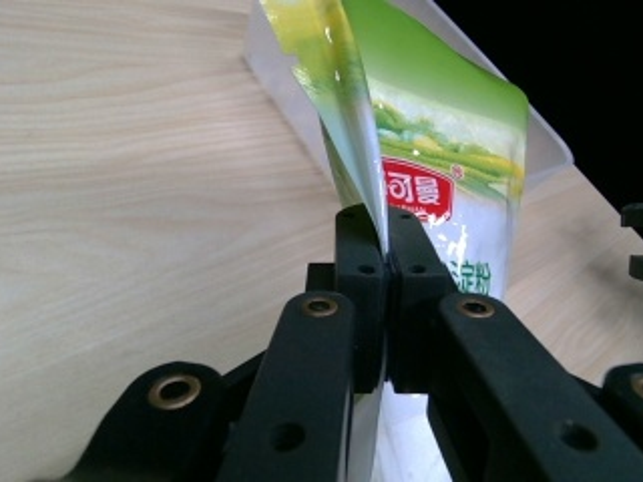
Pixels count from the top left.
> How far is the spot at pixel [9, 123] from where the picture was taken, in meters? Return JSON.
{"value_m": 0.223}
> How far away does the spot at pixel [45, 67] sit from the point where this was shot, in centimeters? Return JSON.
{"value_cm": 25.4}
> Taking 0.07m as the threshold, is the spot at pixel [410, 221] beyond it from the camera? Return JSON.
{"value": true}
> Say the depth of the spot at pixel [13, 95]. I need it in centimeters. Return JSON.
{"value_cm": 23.3}
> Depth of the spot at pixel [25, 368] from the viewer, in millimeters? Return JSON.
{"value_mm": 167}
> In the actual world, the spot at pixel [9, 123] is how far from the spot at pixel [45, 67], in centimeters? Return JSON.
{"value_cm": 5.1}
